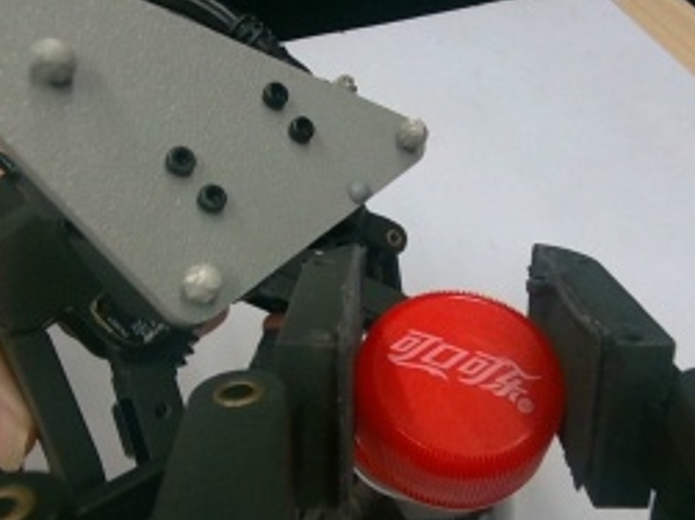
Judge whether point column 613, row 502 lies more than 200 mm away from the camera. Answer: no
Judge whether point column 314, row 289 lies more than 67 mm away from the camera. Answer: yes
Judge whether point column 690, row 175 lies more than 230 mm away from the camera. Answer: yes
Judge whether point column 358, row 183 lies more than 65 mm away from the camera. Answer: yes
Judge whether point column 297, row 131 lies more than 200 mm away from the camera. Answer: no
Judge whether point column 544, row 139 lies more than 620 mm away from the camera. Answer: no
